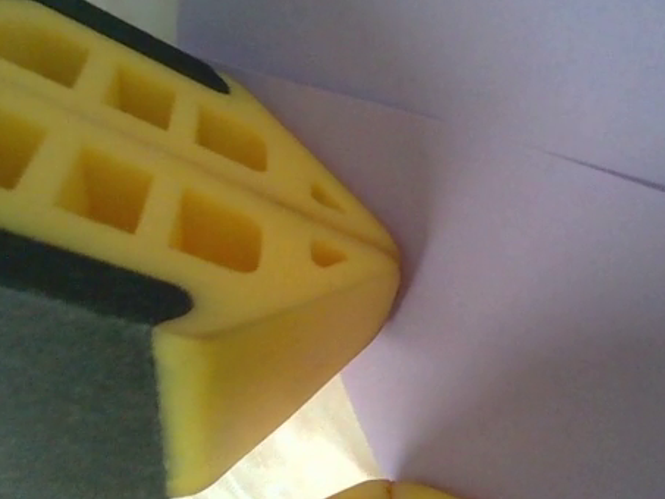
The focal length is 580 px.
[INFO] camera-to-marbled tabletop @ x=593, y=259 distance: not in this picture
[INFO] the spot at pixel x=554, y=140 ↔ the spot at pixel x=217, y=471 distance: 6 cm
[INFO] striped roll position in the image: not visible
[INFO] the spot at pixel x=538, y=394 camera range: 8 cm
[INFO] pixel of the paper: x=576, y=229
